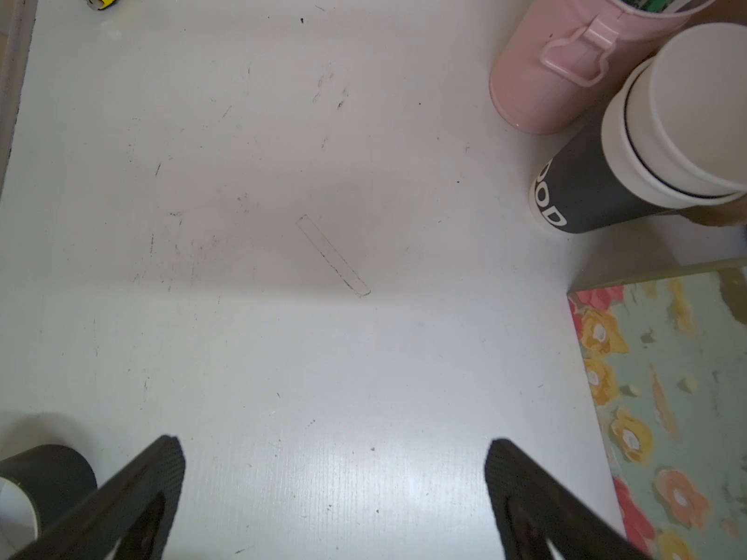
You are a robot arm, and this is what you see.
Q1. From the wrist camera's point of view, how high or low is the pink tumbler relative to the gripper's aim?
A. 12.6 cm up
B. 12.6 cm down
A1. A. 12.6 cm up

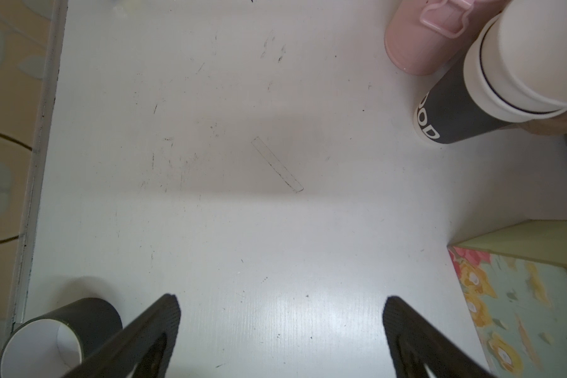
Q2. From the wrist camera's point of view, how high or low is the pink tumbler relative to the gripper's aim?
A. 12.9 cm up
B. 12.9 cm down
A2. A. 12.9 cm up

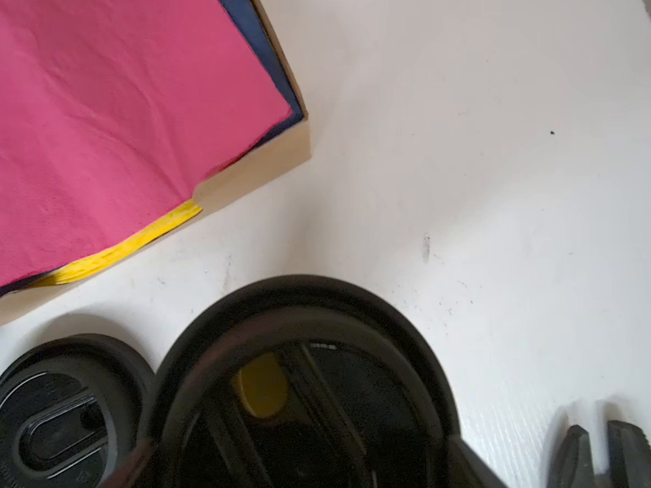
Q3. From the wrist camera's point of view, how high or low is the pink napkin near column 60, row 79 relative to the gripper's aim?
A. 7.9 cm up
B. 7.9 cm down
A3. A. 7.9 cm up

